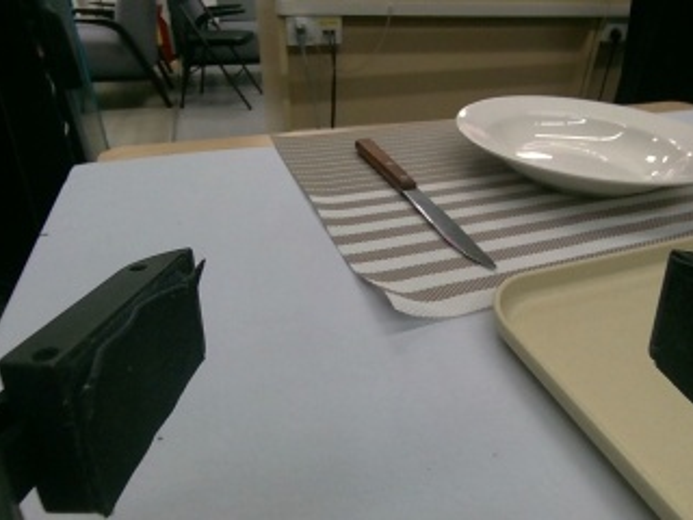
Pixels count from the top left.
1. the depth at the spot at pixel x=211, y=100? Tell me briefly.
Close to 10.8 feet.
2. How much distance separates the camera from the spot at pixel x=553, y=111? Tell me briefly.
About 1.5 feet.
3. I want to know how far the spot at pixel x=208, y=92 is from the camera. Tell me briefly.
Somewhere near 11.5 feet.
